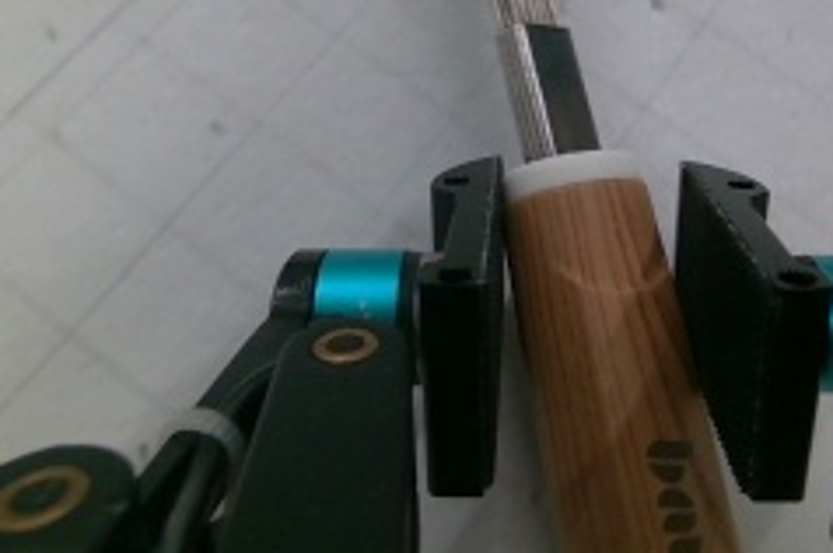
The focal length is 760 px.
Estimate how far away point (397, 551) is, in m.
0.046
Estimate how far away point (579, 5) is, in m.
0.128
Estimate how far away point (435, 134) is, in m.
0.117
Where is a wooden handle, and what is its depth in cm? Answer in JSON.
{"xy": [624, 425], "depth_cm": 7.8}
